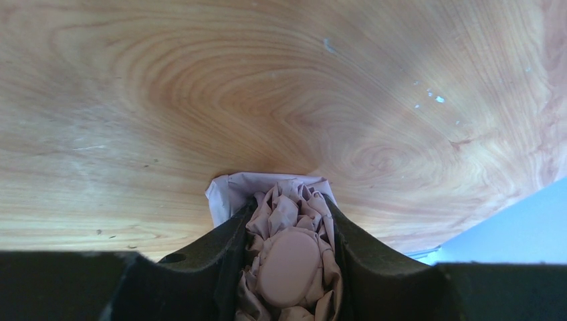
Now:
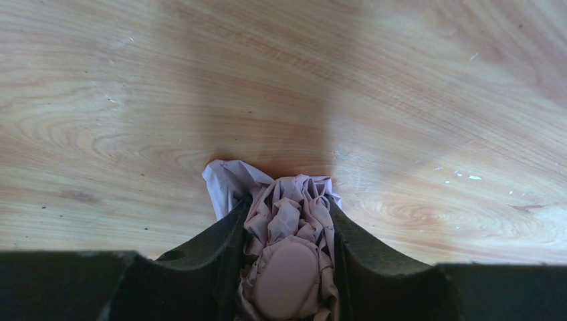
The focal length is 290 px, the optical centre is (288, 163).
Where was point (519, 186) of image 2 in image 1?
[466, 113]
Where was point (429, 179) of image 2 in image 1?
[403, 101]
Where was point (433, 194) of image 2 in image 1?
[399, 127]
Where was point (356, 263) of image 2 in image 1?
on the gripper
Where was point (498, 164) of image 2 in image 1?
[464, 78]
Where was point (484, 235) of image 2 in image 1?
[418, 186]
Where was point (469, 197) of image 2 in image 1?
[425, 131]
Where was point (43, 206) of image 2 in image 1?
out of view
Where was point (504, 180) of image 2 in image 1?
[459, 104]
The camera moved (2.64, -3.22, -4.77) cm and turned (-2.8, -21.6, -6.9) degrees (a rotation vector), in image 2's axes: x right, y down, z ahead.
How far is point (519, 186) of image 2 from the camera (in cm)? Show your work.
Match in image 1: (466, 113)
Lens distortion: small
With the camera's turn undone = (466, 113) rotated by (2.8, 21.6, 6.9) degrees = (688, 113)
Shift in x = 688 - 519 = 169 px
Pixels from centre = 688 - 288 = 400 px
Depth = (focal length × move right - pixels from centre × move ahead) / shift = (290 × 2.64 - 400 × (-4.77)) / 169 = (765.6 - (-1908)) / 169 = 2673.6 / 169 = 15.8 cm
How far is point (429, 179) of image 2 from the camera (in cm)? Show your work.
Match in image 1: (403, 101)
Lens distortion: small
With the camera's turn undone = (403, 101) rotated by (2.8, 21.6, 6.9) degrees = (574, 92)
Shift in x = 574 - 429 = 145 px
Pixels from centre = 574 - 288 = 286 px
Depth = (focal length × move right - pixels from centre × move ahead) / shift = (290 × 2.64 - 286 × (-4.77)) / 145 = (765.6 - (-1364.22)) / 145 = 2129.82 / 145 = 14.7 cm
